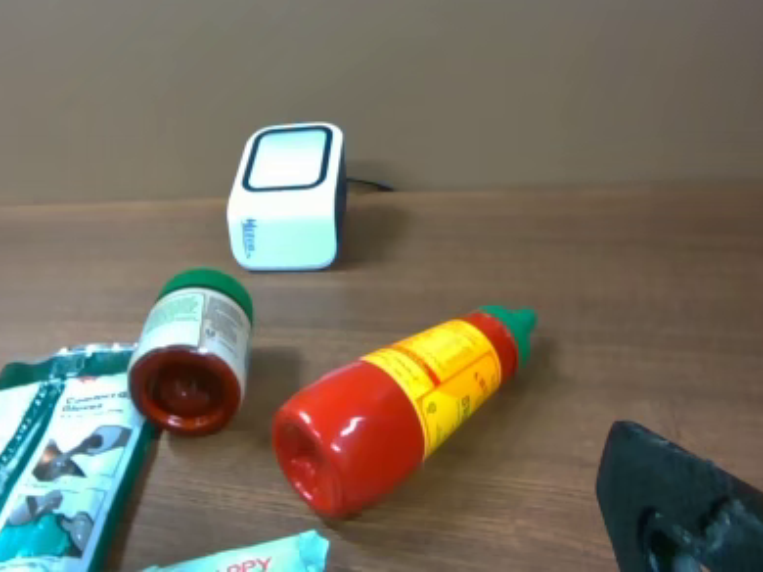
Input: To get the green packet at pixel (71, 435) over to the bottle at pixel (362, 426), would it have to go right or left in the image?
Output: right
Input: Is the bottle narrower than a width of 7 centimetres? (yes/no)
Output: yes
